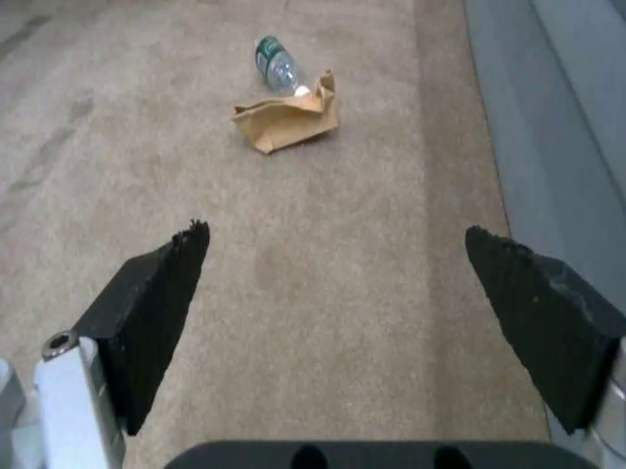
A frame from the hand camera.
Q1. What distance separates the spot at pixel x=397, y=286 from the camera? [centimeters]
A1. 41.4

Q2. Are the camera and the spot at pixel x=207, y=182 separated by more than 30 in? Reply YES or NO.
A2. NO

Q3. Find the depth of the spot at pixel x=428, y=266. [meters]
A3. 0.428

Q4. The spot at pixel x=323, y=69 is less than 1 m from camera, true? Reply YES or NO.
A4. YES

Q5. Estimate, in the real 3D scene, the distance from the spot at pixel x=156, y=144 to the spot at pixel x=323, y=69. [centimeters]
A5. 35.6

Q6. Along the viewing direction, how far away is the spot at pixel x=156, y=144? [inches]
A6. 22.4

